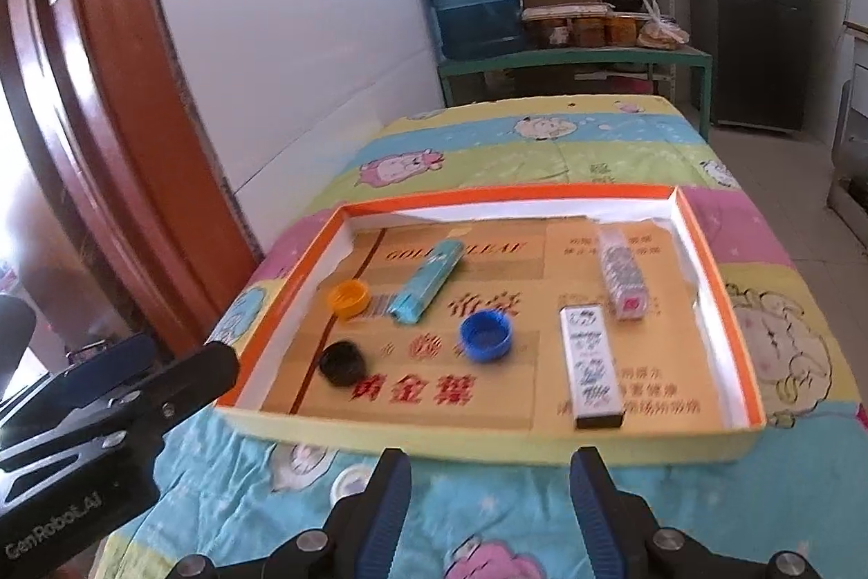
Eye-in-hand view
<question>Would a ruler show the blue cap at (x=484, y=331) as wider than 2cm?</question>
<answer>Yes</answer>
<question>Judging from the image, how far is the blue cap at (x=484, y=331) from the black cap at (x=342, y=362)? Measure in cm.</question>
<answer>9cm</answer>
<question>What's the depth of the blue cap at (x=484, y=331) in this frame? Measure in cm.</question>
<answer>26cm</answer>
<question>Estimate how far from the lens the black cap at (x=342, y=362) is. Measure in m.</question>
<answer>0.25m</answer>
